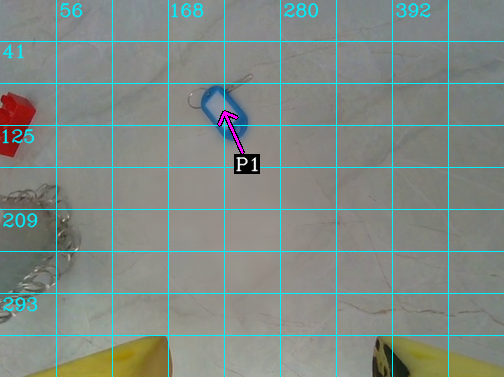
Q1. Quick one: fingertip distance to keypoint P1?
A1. 20.0 cm

